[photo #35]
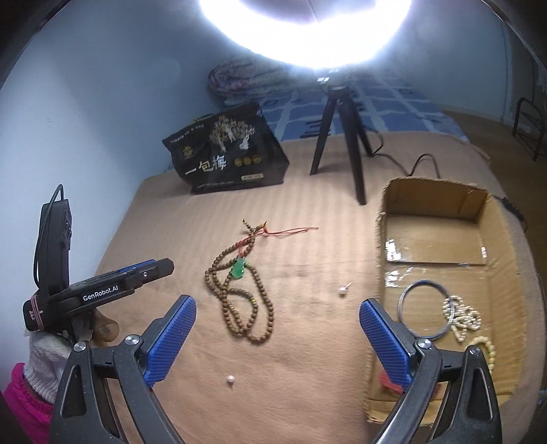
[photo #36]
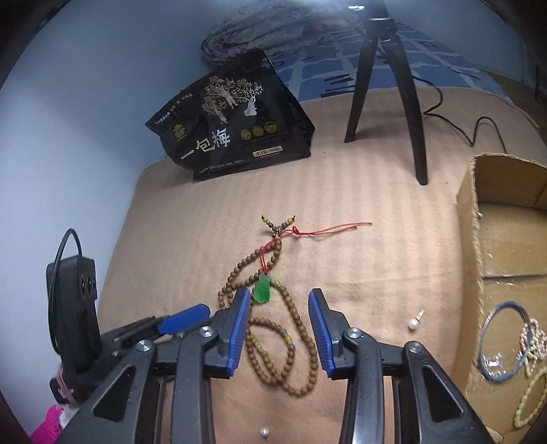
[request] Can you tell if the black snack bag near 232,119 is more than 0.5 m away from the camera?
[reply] no
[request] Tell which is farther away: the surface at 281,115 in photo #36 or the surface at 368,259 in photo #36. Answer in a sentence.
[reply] Out of the surface at 281,115 in photo #36 and the surface at 368,259 in photo #36, the one further from the camera is the surface at 281,115 in photo #36.
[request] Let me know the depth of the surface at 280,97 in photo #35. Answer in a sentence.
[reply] From the look of it, the surface at 280,97 in photo #35 is 0.796 m from the camera.
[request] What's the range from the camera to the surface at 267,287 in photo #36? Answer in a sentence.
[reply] The distance from the camera to the surface at 267,287 in photo #36 is 0.209 m.
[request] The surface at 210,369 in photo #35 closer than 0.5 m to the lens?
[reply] yes
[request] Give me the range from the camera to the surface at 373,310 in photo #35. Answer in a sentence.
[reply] The surface at 373,310 in photo #35 has a depth from the camera of 0.094 m.
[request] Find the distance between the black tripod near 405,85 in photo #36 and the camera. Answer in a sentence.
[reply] The black tripod near 405,85 in photo #36 lies at roughly 0.130 m from the camera.
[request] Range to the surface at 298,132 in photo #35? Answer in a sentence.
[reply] The camera is separated from the surface at 298,132 in photo #35 by 0.532 m.
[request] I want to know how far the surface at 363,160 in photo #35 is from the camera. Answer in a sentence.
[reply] The surface at 363,160 in photo #35 lies at roughly 0.366 m from the camera.
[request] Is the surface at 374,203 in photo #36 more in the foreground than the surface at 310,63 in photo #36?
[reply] yes
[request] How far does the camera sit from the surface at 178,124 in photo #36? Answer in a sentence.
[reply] From where the picture was taken, the surface at 178,124 in photo #36 is about 0.275 m away.
